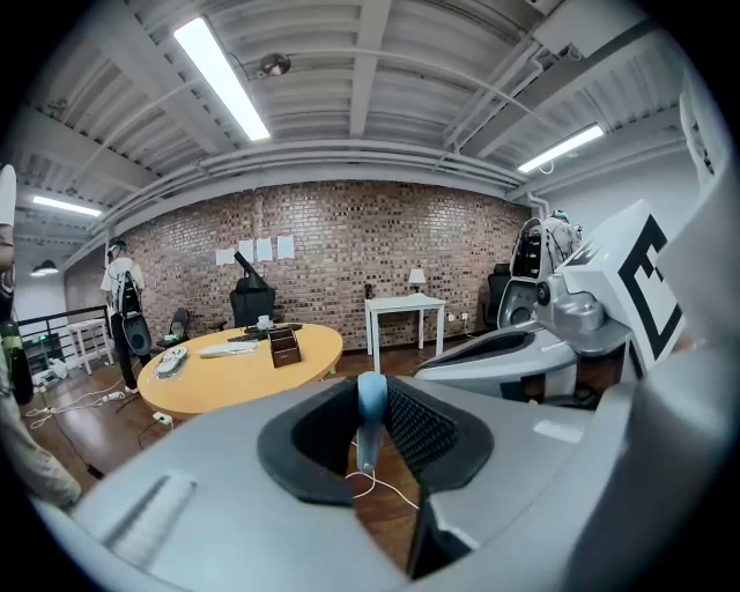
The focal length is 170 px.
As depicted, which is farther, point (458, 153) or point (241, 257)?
point (458, 153)

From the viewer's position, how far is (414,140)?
1978mm

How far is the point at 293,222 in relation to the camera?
6.761ft

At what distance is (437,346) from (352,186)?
2315 millimetres

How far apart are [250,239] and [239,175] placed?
1.015 metres

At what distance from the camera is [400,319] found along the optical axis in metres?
2.372

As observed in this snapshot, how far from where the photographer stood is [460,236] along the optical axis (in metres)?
2.430

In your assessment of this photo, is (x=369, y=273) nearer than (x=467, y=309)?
Yes

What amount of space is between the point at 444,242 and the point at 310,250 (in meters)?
1.886

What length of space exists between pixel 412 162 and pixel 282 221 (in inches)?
74.05

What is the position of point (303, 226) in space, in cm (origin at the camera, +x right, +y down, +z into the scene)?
(-85.0, -86.8, 208.6)

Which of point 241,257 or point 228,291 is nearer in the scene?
point 241,257

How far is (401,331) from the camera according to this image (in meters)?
2.389

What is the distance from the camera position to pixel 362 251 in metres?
2.226

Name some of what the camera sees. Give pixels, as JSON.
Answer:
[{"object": "knife", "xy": [371, 407]}]

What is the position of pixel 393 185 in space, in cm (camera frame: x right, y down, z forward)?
(34.0, -152.1, 221.7)

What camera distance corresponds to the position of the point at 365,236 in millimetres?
2215

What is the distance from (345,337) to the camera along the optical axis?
228.3 centimetres
